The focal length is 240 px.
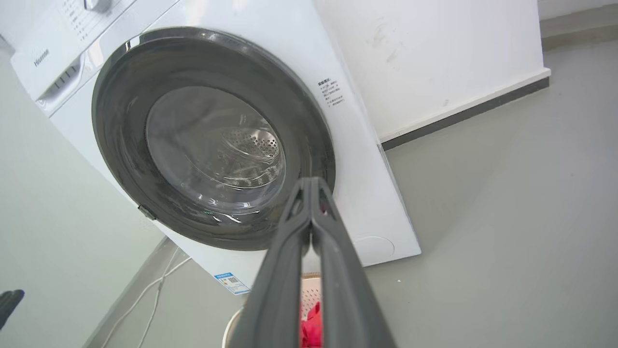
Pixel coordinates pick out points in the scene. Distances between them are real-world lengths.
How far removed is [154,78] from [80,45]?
15.9 centimetres

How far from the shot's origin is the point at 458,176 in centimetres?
77.7

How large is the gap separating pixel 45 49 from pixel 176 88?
27.3cm

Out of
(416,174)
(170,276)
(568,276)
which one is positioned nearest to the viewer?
(568,276)

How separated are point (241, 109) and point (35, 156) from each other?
3.893ft

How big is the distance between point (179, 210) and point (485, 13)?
1.137 m

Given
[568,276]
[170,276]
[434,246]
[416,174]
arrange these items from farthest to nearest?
1. [170,276]
2. [416,174]
3. [434,246]
4. [568,276]

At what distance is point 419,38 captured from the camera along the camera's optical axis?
848mm

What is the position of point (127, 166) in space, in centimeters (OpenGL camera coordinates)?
(-38.7, 1.3, -51.4)

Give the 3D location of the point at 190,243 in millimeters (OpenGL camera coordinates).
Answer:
(-324, -199, -669)

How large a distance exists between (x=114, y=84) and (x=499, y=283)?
33.45 inches

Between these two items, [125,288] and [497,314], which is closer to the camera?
[497,314]

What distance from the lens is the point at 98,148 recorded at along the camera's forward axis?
52.9 cm

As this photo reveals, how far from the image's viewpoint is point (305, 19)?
346mm

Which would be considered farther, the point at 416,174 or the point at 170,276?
the point at 170,276

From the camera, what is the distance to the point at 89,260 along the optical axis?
1.088 m

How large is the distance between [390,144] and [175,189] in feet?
2.876

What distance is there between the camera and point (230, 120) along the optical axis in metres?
0.481

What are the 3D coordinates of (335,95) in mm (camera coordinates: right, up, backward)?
(50, 128, -400)

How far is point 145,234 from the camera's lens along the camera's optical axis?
1.320 metres

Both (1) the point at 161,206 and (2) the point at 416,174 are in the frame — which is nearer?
(1) the point at 161,206

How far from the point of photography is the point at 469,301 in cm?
49.7

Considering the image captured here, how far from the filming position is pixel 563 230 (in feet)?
1.650
